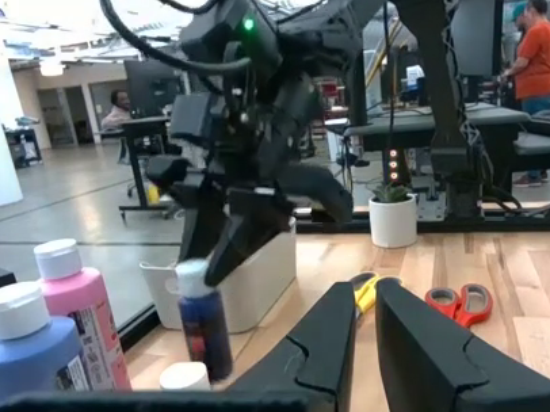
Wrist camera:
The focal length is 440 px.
Asked which side of the orange scissors the blue bottle seen at [26, 358] is on, which answer would be the truth, left or right?
left

If the blue bottle seen at [26, 358] tows the orange scissors behind it, which way is the pair heading in the image, right or left?
left

With +z pointing forward from the camera, does the blue bottle seen at [26, 358] have the lesser z coordinate compared with the orange scissors?
yes

When rendering a z-buffer whose values increase with distance from the camera, which has the larger value, the orange scissors or the blue bottle seen at [26, 358]?
the orange scissors

